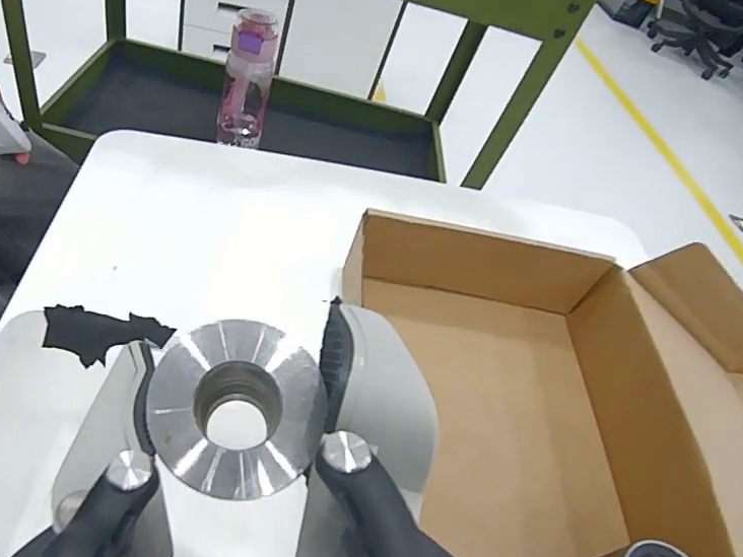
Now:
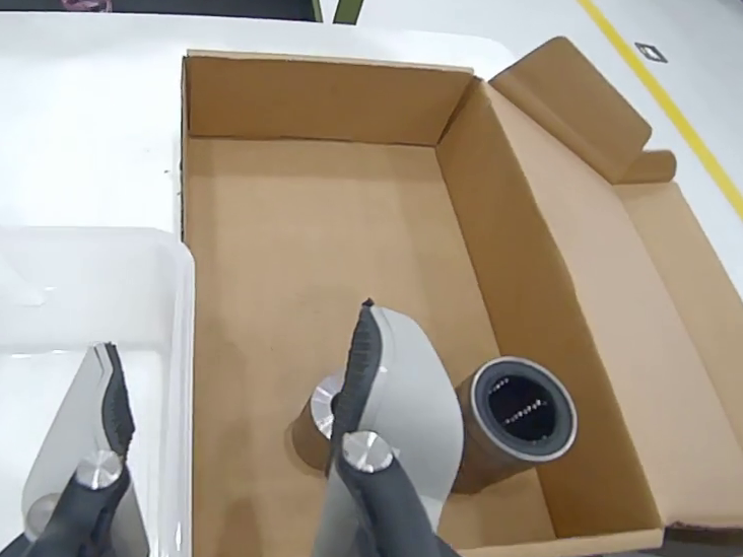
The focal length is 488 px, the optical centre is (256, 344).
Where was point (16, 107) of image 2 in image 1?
[204, 224]
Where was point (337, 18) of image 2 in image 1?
[467, 180]
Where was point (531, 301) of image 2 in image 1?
[663, 483]
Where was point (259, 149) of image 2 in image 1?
[407, 294]
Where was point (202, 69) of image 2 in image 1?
[379, 226]
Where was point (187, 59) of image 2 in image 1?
[367, 216]
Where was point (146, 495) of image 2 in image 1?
out of view
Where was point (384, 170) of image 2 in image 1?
[518, 330]
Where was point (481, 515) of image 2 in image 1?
out of view
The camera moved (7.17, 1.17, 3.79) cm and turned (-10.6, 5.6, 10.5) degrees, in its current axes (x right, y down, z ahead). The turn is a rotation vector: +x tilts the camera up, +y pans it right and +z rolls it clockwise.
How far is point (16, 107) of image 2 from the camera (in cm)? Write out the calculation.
In image 1: (204, 224)
Lens distortion: small
Without the rotation = (204, 224) rotated by (10.6, -5.6, -10.5) degrees = (119, 137)
Disparity in x = 119 − 16 = 103 px
Pixels from centre = 119 − 256 = -137 px
Depth = (focal length × move right − pixels from centre × move ahead) ÷ disparity = (488 × 7.17 − (-137) × 3.79) ÷ 103 = (3498.96 − (-519.23)) ÷ 103 = 4018.19 ÷ 103 = 39.0 cm
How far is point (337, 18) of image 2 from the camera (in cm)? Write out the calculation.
In image 1: (467, 180)
Lens distortion: too large to triangulate
Depth by eye ≈ 57.5 cm
